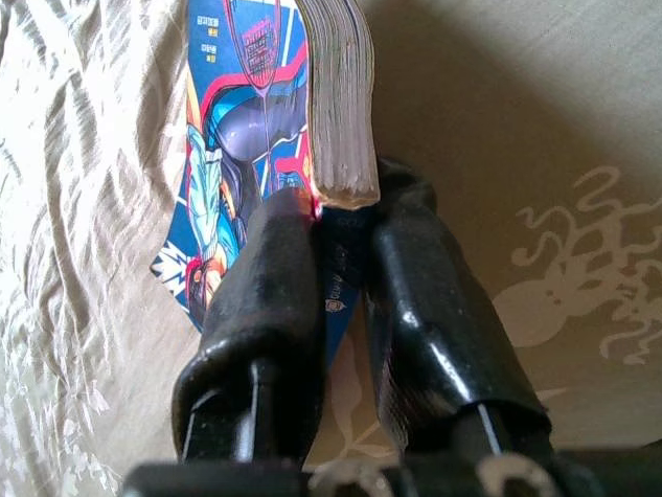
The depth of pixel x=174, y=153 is 24.2 centimetres.
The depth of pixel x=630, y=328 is 11.6 centimetres.
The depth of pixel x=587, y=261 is 11.4 centimetres.
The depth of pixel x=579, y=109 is 10.6 centimetres.
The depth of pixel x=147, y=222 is 26.8 centimetres.
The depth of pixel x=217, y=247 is 21.1 centimetres.
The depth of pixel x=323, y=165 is 7.3 centimetres.
